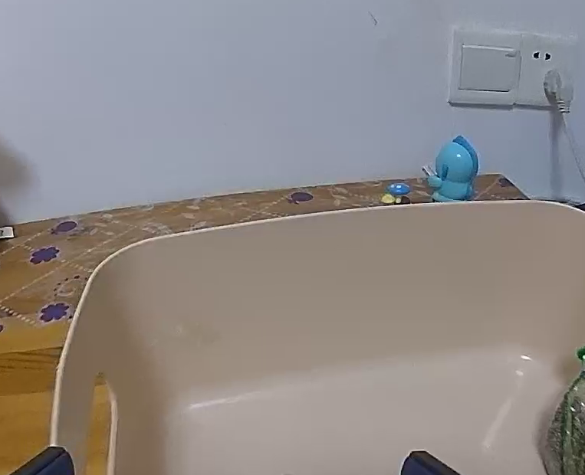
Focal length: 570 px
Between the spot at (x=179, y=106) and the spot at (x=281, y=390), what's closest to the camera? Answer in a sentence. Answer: Measured from the camera, the closer of the spot at (x=179, y=106) and the spot at (x=281, y=390) is the spot at (x=281, y=390).
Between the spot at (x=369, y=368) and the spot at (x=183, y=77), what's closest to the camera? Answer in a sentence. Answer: Measured from the camera, the closer of the spot at (x=369, y=368) and the spot at (x=183, y=77) is the spot at (x=369, y=368).
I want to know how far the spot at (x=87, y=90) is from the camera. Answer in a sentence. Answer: The spot at (x=87, y=90) is at a depth of 53.6 cm.
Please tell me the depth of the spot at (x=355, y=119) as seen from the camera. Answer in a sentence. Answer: The z-distance from the camera to the spot at (x=355, y=119) is 61.2 cm.
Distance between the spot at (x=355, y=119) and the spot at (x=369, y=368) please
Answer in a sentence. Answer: Measured in 3D, the distance from the spot at (x=355, y=119) to the spot at (x=369, y=368) is 33.0 cm.
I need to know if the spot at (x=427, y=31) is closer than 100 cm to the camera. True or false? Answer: True.
